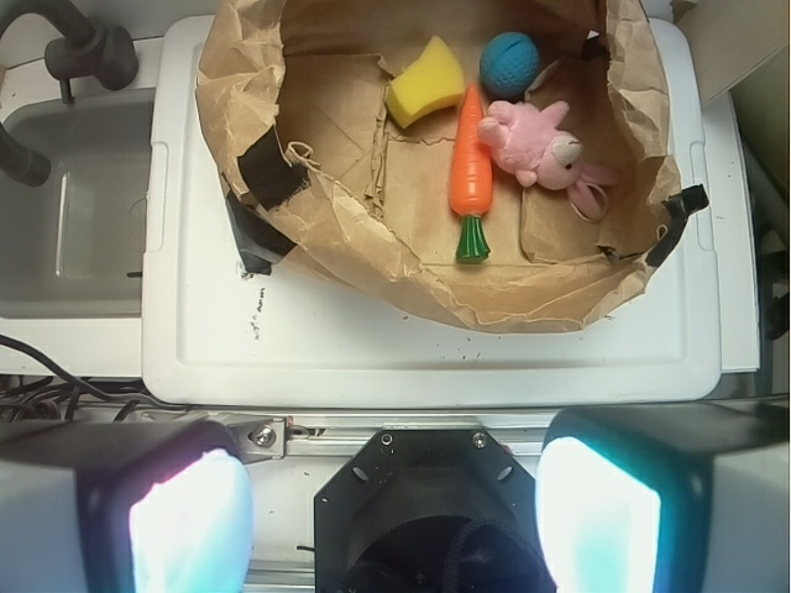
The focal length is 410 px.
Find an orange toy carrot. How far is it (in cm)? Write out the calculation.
Location: (471, 169)
Endpoints: (451, 173), (491, 173)
Apparent span = 491 − 451 = 40 px
Physical span ≈ 2.6 cm
Depth = focal length × physical span ÷ apparent span = 410 × 2.6 ÷ 40 = 26.6 cm
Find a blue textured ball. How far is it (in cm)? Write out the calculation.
Location: (509, 58)
Endpoints: (480, 65), (538, 65)
Apparent span = 538 − 480 = 58 px
Physical span ≈ 3.7 cm
Depth = focal length × physical span ÷ apparent span = 410 × 3.7 ÷ 58 = 26.2 cm
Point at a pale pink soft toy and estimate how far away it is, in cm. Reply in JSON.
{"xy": [539, 153], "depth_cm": 25.3}
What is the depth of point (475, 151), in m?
0.265
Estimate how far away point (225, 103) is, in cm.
18.1
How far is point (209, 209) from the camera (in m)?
0.287
